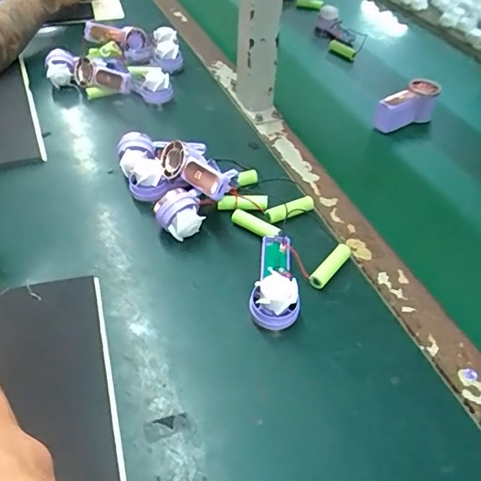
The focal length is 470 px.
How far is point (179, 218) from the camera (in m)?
0.43
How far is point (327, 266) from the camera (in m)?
0.41
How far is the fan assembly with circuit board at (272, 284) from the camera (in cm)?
40.1
